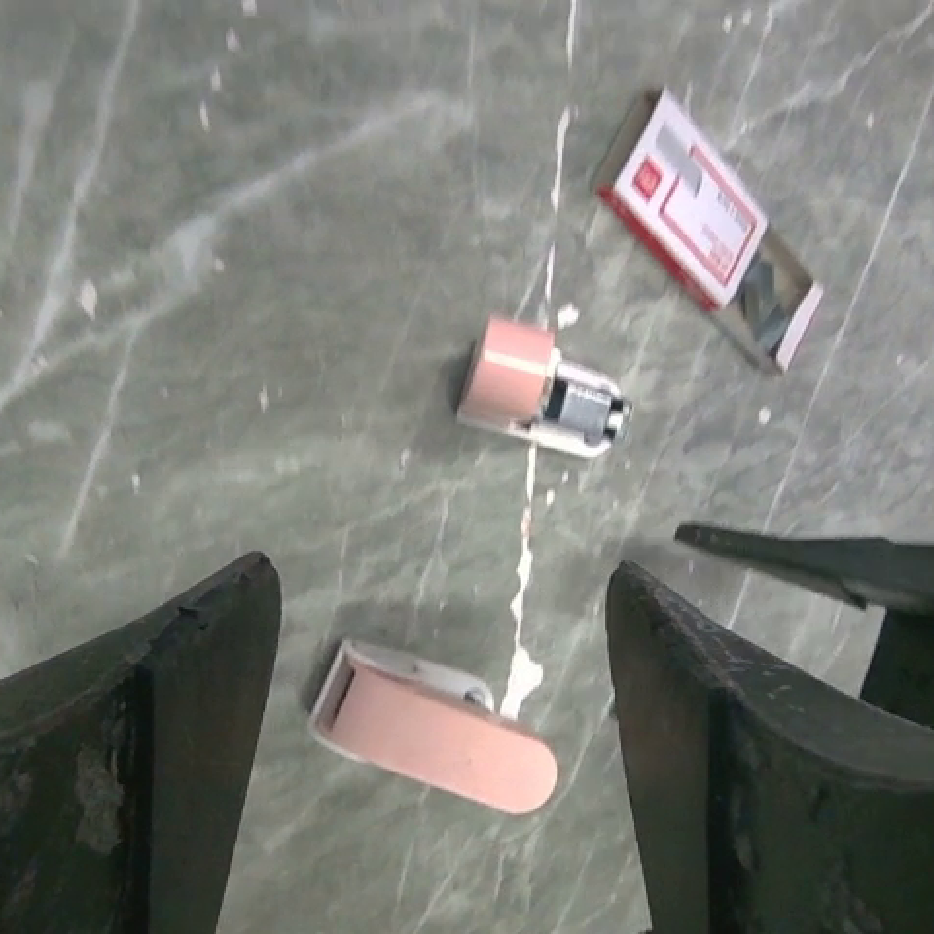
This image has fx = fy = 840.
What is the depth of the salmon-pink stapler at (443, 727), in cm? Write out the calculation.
Actual size ≈ 7.0 cm
Endpoints: (323, 685), (558, 768)
Size in the image = √((558 - 323)² + (768 - 685)²) = 249 px
Depth = focal length × actual size / size in the image = 840 × 7.0 / 249 = 23.6 cm
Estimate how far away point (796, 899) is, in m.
0.064
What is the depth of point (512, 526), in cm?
27.8
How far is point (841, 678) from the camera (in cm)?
41.1
